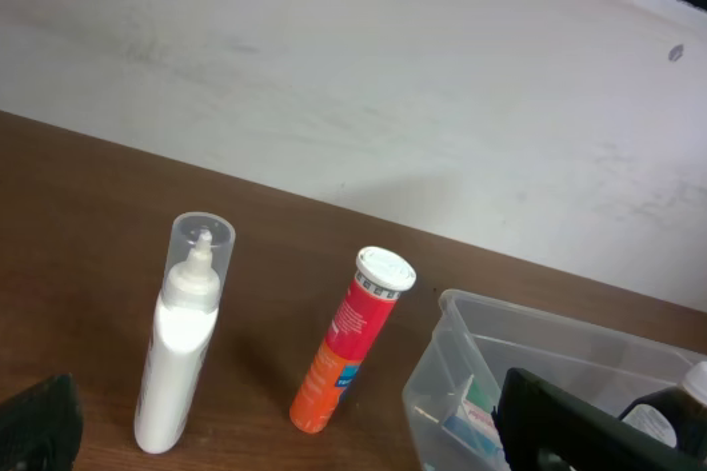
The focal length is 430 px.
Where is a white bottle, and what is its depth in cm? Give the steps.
Position in the image: (204, 234)
Edge pixels: (154, 327), (208, 339)
Apparent size = sqrt((208 - 154)^2 + (339 - 327)^2) = 55 px
Actual size: about 2.6 cm
Depth = focal length * actual size / apparent size = 430 * 2.6 / 55 = 20.3 cm
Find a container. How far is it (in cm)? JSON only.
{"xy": [495, 335], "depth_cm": 32.7}
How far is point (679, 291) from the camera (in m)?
0.76
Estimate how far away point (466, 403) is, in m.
0.27
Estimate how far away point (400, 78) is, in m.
0.56
